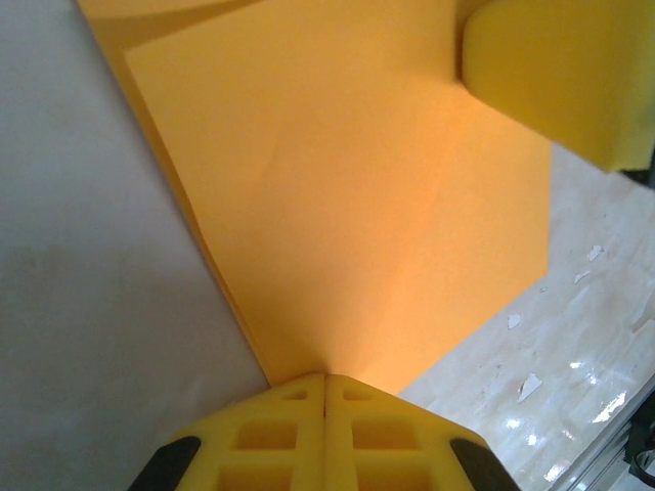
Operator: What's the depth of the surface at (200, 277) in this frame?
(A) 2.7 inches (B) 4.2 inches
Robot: A
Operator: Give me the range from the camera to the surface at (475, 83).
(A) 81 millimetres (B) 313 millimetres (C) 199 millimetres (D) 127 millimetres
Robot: A
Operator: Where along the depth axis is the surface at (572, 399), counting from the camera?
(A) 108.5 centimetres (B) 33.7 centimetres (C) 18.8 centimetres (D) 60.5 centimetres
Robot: C
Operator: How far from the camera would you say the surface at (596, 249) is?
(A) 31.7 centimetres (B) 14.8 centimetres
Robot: B
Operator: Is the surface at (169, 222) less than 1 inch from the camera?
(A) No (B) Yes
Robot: A
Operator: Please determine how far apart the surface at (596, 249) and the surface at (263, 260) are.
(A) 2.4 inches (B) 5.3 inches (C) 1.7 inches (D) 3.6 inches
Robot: B
